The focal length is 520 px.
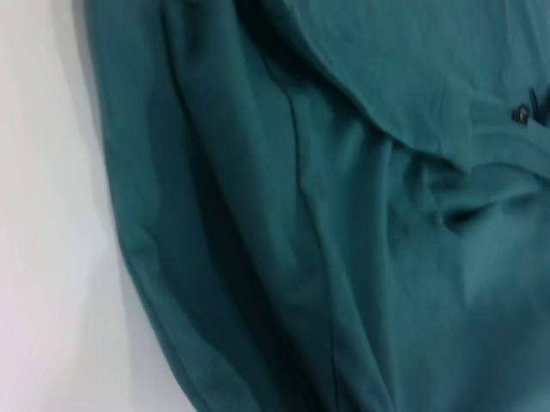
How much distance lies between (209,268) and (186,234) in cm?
1.9

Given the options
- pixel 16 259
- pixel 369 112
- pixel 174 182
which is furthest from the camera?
pixel 369 112

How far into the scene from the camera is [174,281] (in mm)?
228

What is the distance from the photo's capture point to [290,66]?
11.09 inches

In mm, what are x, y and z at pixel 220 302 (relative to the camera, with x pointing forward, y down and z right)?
(240, 43, -22)

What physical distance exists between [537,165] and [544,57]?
106 mm

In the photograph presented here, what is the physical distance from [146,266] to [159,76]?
8.4 centimetres

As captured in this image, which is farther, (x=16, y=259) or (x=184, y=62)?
(x=184, y=62)

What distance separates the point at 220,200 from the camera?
0.241m

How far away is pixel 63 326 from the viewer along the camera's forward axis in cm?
19.6

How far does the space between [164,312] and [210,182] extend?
0.202 ft

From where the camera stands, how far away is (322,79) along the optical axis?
11.50 inches

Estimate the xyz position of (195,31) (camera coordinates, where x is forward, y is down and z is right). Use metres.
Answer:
(0.238, -0.081, -0.033)

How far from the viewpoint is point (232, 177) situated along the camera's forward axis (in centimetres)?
23.6

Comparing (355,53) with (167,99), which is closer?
(167,99)

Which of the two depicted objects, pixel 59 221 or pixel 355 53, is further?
pixel 355 53

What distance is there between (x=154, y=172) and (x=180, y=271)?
0.045 m

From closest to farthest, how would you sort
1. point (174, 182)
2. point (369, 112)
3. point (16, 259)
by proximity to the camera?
point (16, 259) → point (174, 182) → point (369, 112)

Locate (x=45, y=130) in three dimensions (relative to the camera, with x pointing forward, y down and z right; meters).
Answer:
(0.200, -0.030, -0.085)

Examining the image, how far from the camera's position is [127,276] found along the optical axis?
0.214m

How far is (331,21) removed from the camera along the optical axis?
11.81 inches

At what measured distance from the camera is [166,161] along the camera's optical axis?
0.233 meters
